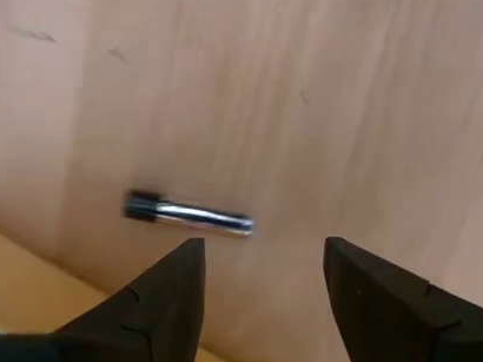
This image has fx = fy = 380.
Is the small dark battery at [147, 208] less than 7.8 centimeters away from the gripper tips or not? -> Yes.
